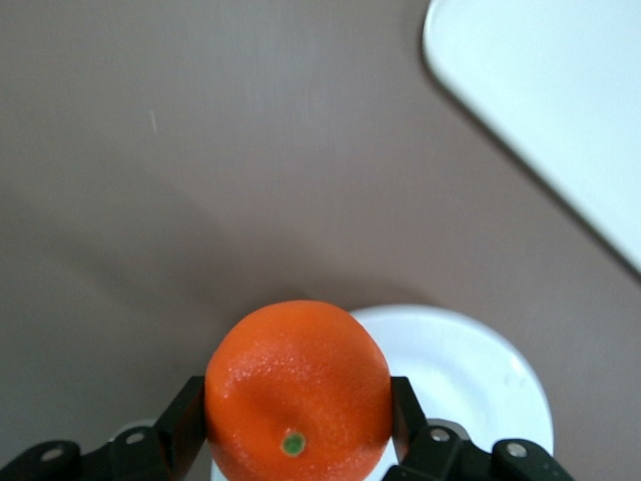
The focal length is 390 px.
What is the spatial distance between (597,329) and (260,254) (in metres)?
0.259

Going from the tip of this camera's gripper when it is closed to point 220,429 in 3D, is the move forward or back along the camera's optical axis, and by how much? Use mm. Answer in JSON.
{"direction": "back", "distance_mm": 30}

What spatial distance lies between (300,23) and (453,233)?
0.165 meters

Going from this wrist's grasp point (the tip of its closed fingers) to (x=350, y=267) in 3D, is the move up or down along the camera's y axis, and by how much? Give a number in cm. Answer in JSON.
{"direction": "up", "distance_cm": 4.7}

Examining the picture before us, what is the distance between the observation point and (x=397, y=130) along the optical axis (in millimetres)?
248

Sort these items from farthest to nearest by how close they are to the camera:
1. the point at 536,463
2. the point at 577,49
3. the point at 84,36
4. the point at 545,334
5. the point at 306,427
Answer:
the point at 545,334
the point at 577,49
the point at 84,36
the point at 306,427
the point at 536,463

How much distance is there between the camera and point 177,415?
126mm

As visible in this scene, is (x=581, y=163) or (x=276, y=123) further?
(x=581, y=163)

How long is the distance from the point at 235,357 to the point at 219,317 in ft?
0.407

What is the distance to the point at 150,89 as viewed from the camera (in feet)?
0.743

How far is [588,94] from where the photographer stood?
0.253 metres

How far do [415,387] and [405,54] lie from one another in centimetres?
21.4

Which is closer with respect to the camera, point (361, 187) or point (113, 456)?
point (113, 456)

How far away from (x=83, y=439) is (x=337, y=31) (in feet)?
1.022

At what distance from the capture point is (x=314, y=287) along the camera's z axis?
26.0cm

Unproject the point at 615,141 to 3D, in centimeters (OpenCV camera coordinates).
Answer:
(19.7, -7.0, 26.0)

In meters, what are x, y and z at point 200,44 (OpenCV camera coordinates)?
(-0.072, -0.117, 0.226)

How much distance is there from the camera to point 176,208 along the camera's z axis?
0.240 m

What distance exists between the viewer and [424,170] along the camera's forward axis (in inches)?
10.04

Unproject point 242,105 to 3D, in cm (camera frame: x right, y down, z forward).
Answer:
(-4.9, -8.4, 23.5)

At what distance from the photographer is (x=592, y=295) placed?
0.286 metres

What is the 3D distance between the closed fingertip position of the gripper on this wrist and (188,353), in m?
0.123

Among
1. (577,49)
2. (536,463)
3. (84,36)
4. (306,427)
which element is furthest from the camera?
(577,49)

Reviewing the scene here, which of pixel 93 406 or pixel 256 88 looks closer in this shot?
pixel 256 88

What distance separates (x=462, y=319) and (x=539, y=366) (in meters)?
0.103

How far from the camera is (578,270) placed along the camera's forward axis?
281 millimetres

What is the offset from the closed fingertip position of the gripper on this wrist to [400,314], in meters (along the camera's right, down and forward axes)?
(0.057, -0.020, 0.072)
